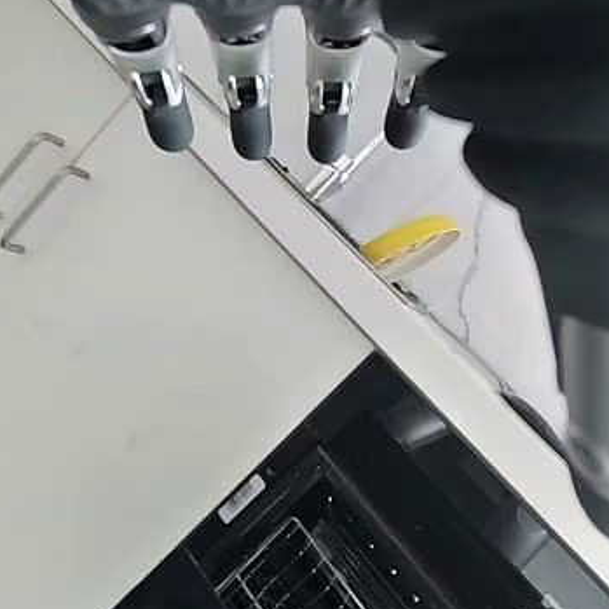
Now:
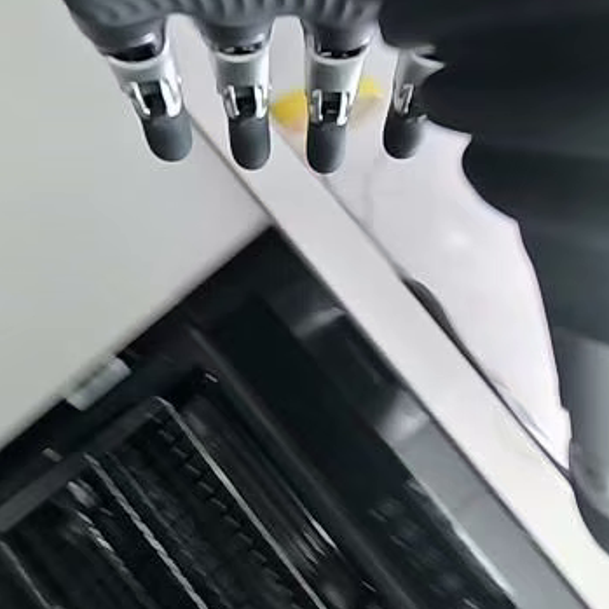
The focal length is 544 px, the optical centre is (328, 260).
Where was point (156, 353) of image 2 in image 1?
[287, 469]
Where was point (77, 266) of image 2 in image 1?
[222, 396]
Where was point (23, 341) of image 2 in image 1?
[180, 463]
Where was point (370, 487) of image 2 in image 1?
[493, 600]
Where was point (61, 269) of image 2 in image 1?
[210, 400]
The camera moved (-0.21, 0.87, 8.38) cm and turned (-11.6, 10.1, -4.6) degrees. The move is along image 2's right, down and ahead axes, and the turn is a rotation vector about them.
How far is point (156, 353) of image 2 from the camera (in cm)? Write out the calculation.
Same point in image 1: (287, 469)
Lens distortion: small
With the camera's turn undone = (287, 469) rotated by (11.6, -10.1, 4.6) degrees = (181, 347)
Shift in x = 181 - 156 = 25 px
Pixels from centre = 181 - 328 = -147 px
Depth = (focal length × move right - pixels from centre × move ahead) / shift = (544 × (-0.21) - (-147) × 8.38) / 25 = (-114.24 - (-1231.86)) / 25 = 1117.62 / 25 = 44.7 cm
